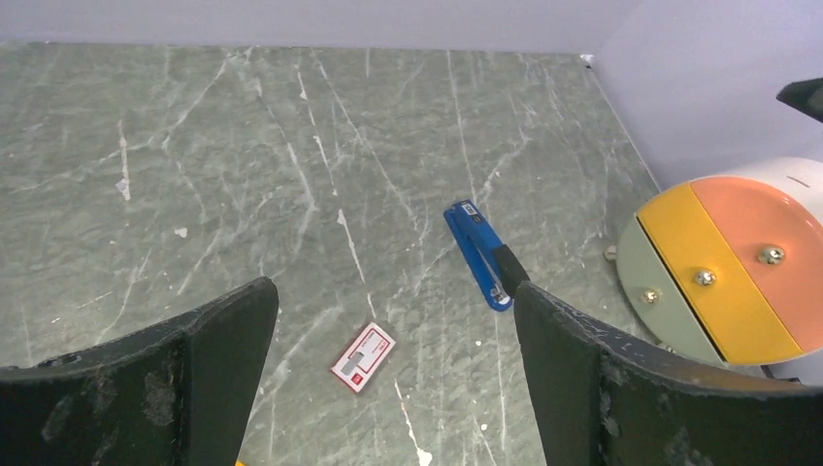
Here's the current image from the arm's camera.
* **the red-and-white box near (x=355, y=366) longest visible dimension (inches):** 3
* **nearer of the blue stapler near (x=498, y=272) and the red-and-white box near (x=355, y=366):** red-and-white box
